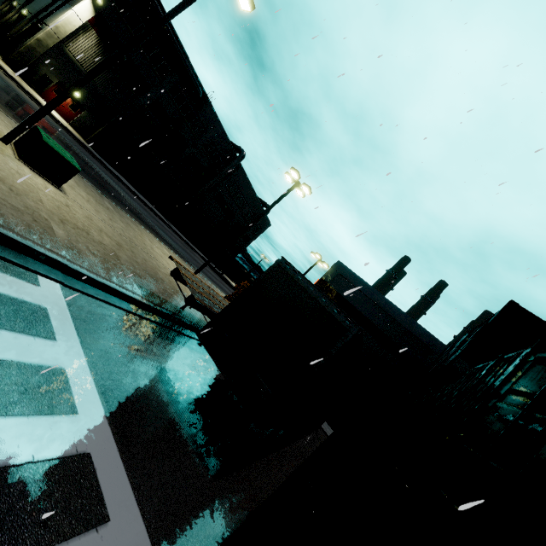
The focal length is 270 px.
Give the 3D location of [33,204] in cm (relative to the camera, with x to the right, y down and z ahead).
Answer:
(-618, -177, 705)

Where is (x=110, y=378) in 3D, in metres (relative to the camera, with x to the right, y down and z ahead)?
(-2.95, 1.91, 4.96)

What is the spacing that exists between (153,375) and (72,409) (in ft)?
8.00

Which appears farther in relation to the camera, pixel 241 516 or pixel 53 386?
pixel 241 516

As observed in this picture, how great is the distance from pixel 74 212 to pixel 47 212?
1.99 meters

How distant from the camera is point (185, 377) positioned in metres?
7.48

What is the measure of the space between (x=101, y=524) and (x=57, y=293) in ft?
13.9

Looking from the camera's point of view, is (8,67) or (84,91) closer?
(8,67)

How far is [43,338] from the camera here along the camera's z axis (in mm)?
4348

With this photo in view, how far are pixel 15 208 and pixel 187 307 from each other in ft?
23.0

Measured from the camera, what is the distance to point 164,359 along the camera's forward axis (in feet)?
23.7

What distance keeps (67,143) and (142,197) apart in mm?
15927

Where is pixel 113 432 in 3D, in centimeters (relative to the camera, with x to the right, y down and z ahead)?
(-239, 238, 409)

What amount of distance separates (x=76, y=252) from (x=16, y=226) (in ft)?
5.01

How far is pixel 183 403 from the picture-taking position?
6.38 meters

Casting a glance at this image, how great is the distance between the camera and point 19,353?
3775mm

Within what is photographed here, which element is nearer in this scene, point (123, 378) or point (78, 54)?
point (123, 378)

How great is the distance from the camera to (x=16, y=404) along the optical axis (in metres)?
3.23

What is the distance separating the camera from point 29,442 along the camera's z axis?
304 cm

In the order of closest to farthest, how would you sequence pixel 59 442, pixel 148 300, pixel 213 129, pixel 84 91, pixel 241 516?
pixel 59 442, pixel 241 516, pixel 148 300, pixel 84 91, pixel 213 129

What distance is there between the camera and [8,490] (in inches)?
102

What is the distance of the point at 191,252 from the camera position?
37.4 metres

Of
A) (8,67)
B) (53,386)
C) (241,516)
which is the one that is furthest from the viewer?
(8,67)
